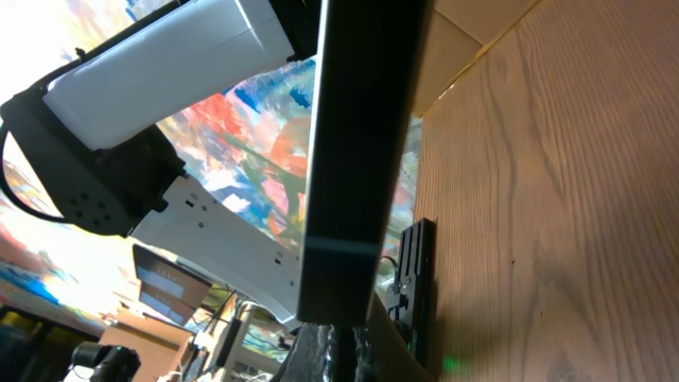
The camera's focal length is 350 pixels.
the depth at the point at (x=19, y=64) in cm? 101.5
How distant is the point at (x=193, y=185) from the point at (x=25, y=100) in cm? 13.8
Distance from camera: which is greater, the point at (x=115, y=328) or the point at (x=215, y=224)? point at (x=115, y=328)
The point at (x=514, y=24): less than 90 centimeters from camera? Yes.
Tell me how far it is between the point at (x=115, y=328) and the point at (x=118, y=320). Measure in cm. 6.1
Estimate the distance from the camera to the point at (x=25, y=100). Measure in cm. 22.8
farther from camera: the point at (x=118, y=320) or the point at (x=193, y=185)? point at (x=118, y=320)
